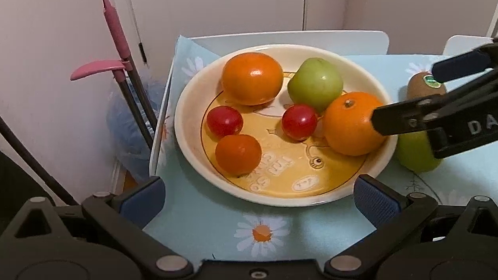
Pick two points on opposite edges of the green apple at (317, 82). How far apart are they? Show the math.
True span ~ 4.8 cm
Edge pixels: (301, 104), (332, 64)
Span in the image = sqrt((332 - 301)**2 + (104 - 64)**2) = 51 px
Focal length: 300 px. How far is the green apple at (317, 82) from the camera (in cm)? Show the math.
Distance = focal length * true span / span in the image = 300 * 4.8 / 51 = 28.2 cm
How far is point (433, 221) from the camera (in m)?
0.080
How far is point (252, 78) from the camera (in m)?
0.267
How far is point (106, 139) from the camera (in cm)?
100.7
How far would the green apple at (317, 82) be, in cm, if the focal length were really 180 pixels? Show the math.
Distance = focal length * true span / span in the image = 180 * 4.8 / 51 = 16.9 cm
